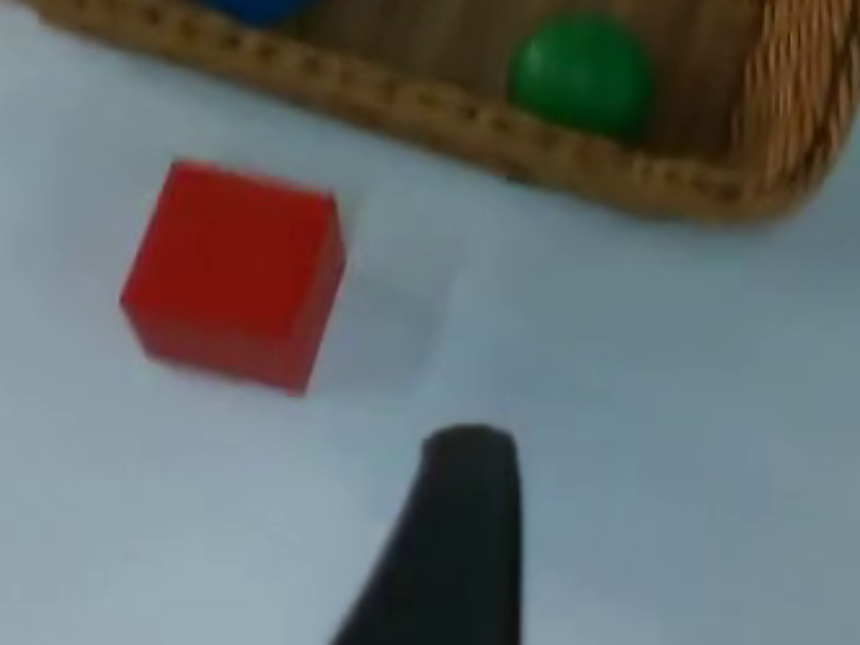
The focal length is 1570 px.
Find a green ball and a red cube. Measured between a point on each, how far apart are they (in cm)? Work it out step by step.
Green ball: pixel (582, 73), depth ~ 46.5 cm
Red cube: pixel (231, 287), depth ~ 43.2 cm
Gap across the image ~ 11.6 cm
Depth gap = 46.5 - 43.2 = 3.3 cm
Total distance = sqrt(gap across the image**2 + depth gap**2) = sqrt(11.6**2 + 3.3**2) = 12.1 cm
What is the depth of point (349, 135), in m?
0.512
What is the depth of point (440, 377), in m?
0.473
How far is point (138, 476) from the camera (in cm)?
45.7
